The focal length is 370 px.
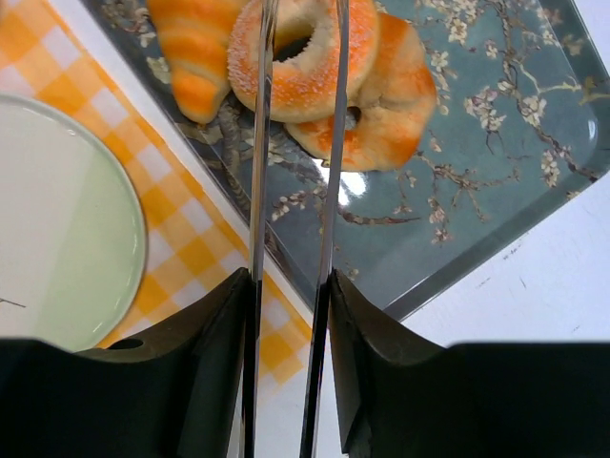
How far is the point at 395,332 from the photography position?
84mm

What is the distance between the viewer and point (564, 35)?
0.989 feet

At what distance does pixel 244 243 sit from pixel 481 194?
20.5 cm

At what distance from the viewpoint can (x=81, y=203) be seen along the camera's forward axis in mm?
280

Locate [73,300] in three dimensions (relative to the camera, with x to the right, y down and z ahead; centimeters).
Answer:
(-18.1, 5.1, 28.9)

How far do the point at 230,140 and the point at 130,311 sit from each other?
0.158 metres

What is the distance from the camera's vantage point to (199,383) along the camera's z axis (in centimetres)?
7.5

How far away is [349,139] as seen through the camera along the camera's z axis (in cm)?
28.4

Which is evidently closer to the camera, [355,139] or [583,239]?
[355,139]

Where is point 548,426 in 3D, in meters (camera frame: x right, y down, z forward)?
(0.020, 0.015, 0.030)

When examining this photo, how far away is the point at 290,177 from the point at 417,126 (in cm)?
10.4

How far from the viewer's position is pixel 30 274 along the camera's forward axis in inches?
11.13

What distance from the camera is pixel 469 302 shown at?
33.7cm

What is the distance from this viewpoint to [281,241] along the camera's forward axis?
0.306 m

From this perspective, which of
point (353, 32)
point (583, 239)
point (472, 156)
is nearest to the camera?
point (353, 32)

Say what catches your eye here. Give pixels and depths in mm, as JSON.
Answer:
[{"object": "blue floral tray", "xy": [496, 123], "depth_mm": 310}, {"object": "darker round bread", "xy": [390, 114], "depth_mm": 266}]
